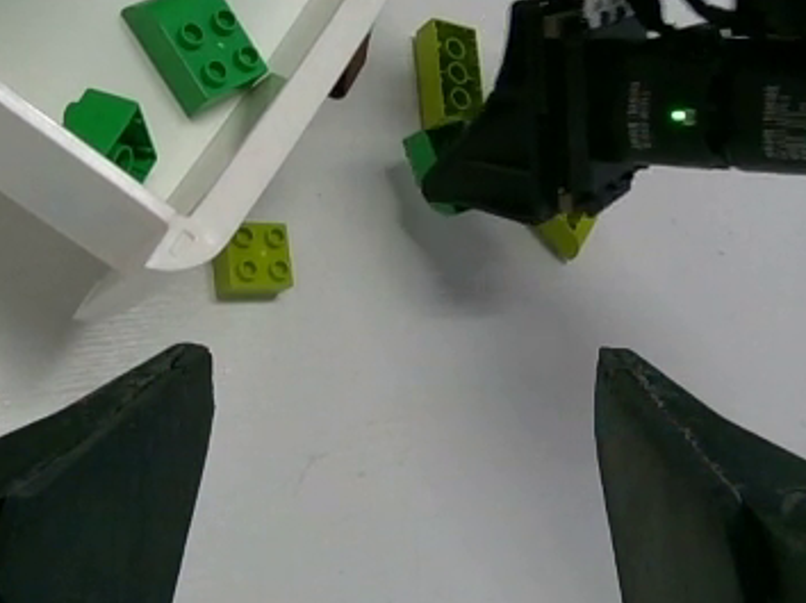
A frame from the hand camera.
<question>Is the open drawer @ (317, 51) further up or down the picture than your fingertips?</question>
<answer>up</answer>
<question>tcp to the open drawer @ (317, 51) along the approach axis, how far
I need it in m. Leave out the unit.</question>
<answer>0.171</answer>
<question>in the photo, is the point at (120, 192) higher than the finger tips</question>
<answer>yes</answer>
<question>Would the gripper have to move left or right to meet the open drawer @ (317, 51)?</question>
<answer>left</answer>
